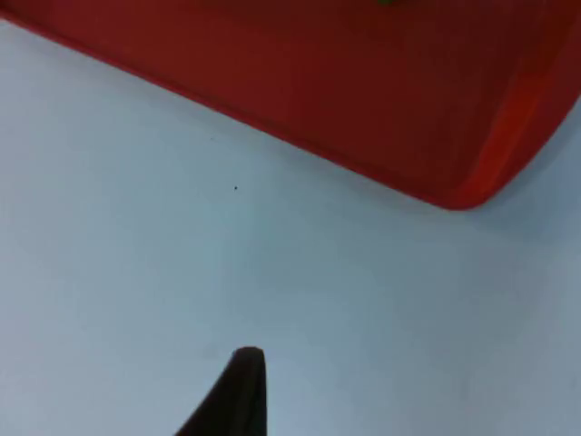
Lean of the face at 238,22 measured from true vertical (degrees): 89°
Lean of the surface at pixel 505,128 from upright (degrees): 60°
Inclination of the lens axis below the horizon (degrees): 79°
